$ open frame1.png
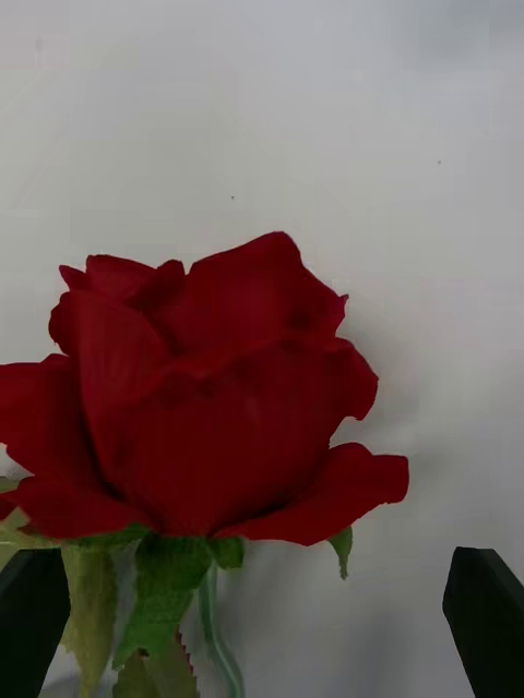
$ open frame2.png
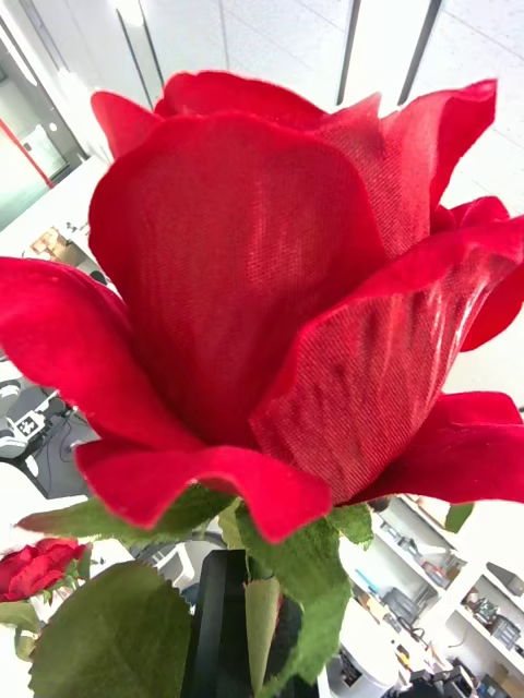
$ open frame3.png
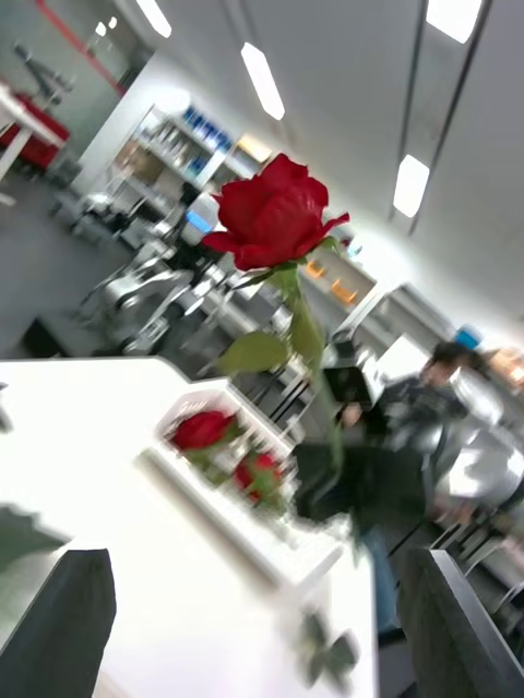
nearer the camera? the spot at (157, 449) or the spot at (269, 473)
spot at (157, 449)

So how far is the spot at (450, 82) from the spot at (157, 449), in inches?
132.8

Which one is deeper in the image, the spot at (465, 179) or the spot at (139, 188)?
spot at (139, 188)

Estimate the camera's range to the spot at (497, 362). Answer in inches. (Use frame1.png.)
5.5

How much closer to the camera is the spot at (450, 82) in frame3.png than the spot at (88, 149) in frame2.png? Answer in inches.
139.0

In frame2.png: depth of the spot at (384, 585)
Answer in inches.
188.2

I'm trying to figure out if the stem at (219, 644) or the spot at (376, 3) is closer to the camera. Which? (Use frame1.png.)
stem at (219, 644)

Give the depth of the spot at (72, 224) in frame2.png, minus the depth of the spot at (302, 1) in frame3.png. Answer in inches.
114.4

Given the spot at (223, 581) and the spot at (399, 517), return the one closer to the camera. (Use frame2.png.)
spot at (223, 581)

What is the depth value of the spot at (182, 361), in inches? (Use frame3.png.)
148.7

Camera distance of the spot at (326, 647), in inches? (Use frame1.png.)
5.1

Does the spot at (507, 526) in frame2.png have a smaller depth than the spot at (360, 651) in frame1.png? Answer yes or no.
No

